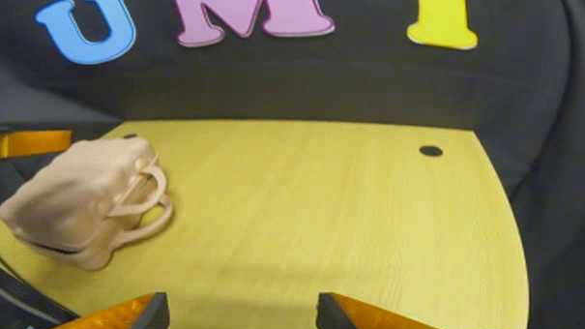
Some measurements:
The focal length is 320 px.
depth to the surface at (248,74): 30.1 in
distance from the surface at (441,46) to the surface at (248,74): 19.6 in
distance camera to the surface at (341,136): 31.0 in
